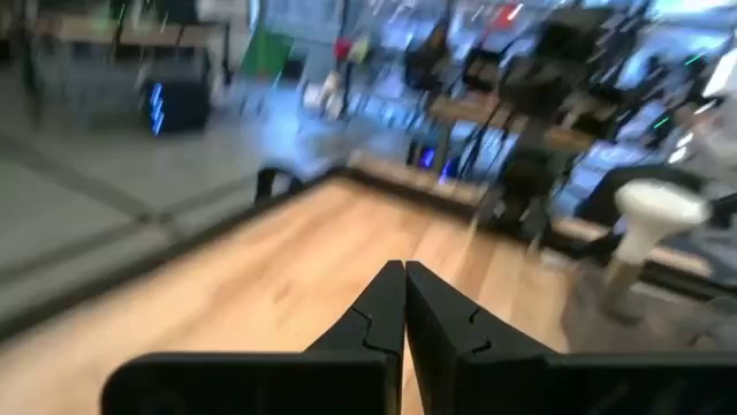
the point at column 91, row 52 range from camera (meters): 3.330
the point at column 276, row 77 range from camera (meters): 4.787
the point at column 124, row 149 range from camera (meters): 2.970
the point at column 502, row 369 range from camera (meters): 0.046
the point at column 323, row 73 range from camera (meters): 4.632
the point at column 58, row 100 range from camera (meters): 3.484
